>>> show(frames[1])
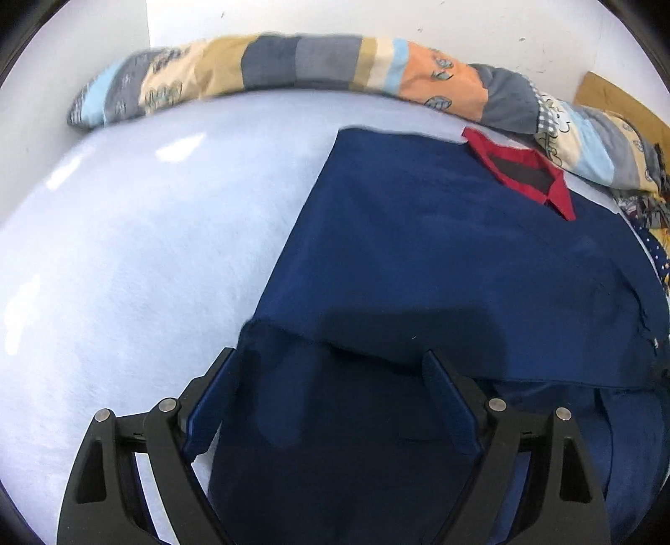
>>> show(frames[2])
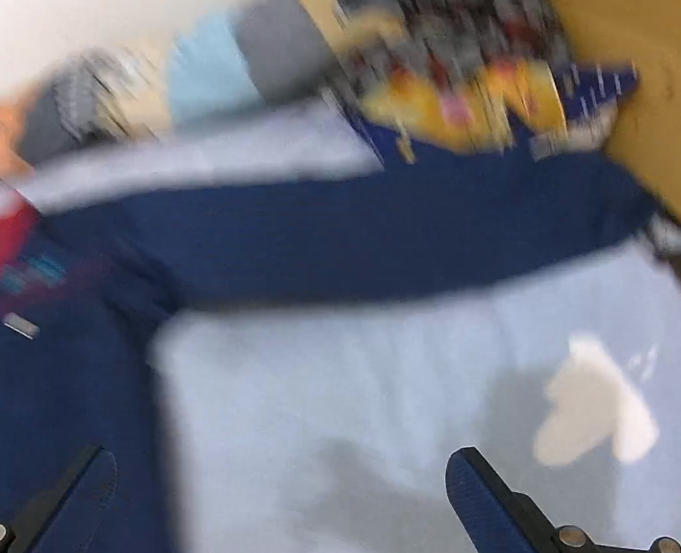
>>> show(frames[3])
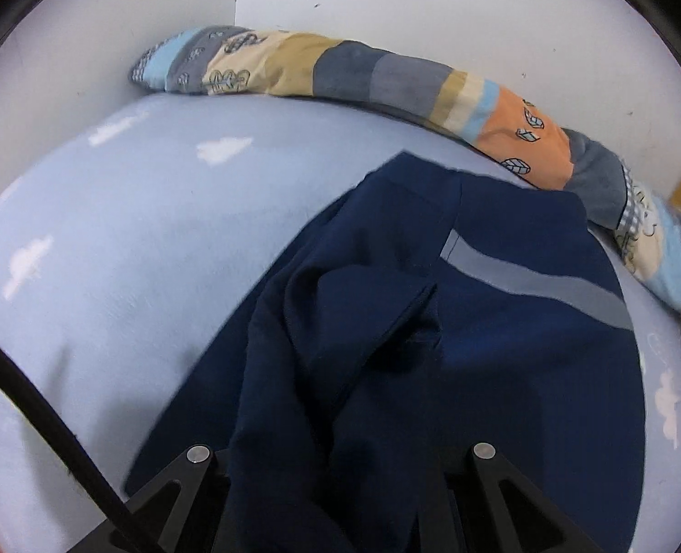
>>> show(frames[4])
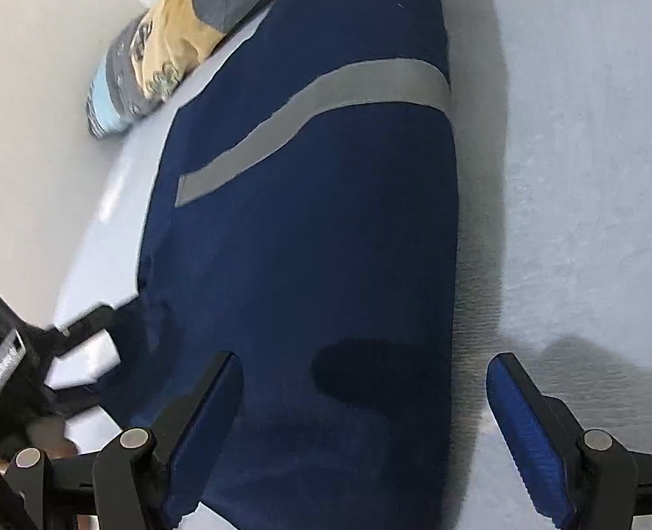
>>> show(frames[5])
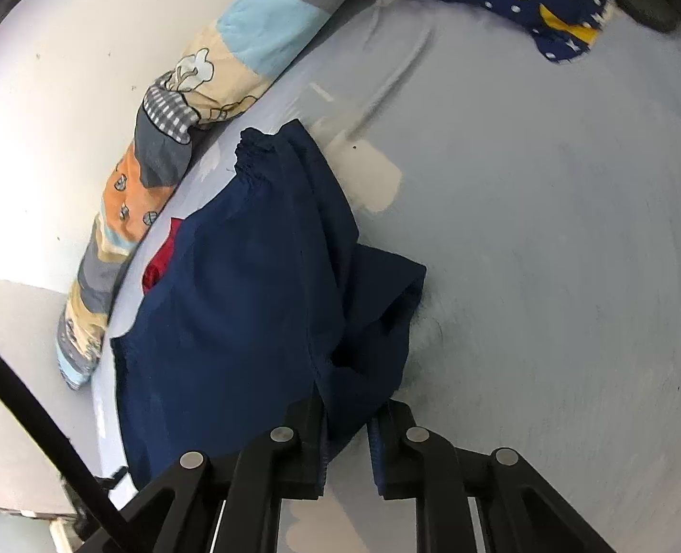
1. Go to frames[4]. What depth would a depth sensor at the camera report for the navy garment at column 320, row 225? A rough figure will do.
around 15 centimeters
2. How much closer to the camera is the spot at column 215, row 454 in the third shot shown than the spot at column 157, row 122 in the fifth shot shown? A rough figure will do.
28 centimeters
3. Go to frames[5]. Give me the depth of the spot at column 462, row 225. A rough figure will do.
around 14 centimeters
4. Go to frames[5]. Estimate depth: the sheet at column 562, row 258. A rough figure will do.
around 11 centimeters
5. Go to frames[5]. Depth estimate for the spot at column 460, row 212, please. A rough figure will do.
around 15 centimeters
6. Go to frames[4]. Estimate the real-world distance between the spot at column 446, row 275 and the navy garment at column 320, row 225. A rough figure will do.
around 5 centimeters
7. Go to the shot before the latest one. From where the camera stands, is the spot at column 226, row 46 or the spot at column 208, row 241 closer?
the spot at column 208, row 241
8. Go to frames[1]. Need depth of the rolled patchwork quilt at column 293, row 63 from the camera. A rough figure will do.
around 37 centimeters
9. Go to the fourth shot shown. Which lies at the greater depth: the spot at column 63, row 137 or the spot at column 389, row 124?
the spot at column 63, row 137
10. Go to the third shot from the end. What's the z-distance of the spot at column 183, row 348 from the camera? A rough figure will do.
around 14 centimeters
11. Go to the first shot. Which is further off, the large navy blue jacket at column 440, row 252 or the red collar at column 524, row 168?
the red collar
